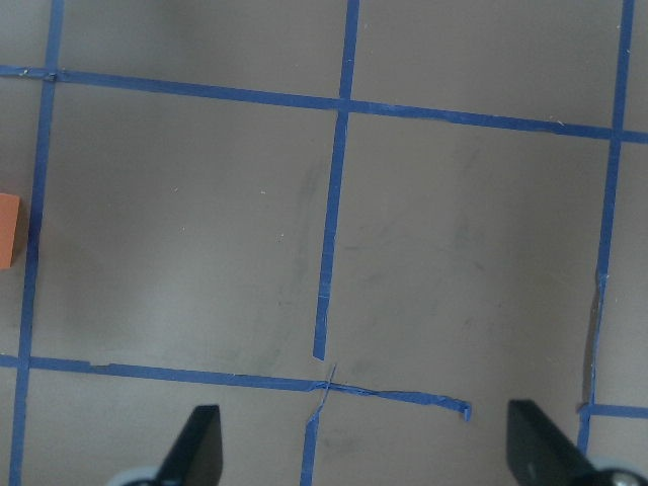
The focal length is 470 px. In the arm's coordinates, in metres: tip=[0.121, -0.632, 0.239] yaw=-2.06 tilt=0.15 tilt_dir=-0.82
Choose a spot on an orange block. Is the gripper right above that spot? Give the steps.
Orange block: at (10, 203)
Going straight down, the gripper lands at: (329, 322)
Offset right in the image ≈ -0.256 m
Offset up in the image ≈ 0.104 m
Image right, in the arm's axes = (cos(yaw), sin(yaw)) = (cos(-2.06), sin(-2.06)) = (-0.470, -0.883)
Image up, in the arm's axes = (-sin(yaw), cos(yaw)) = (0.883, -0.470)
Move = offset right × image right + offset up × image up = -0.256 × (-0.470, -0.883) + 0.104 × (0.883, -0.470) = (0.212, 0.177) m
Target = tip + move = (0.121, -0.632) + (0.212, 0.177) = (0.333, -0.455) m
Length of the move = √(0.212² + 0.177²) = 0.276 m
Lined up (within 0.02 m)? 0.276 ≥ 0.02, so no
